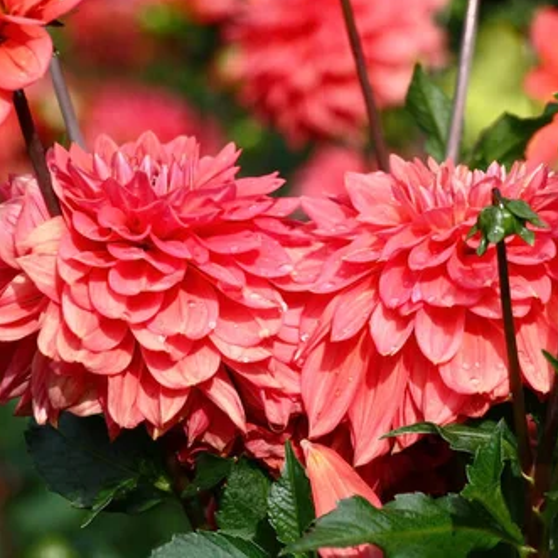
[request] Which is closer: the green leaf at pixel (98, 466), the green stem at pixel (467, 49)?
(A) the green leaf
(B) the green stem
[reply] A
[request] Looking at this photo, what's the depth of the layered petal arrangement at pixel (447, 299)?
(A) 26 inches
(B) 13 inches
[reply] A
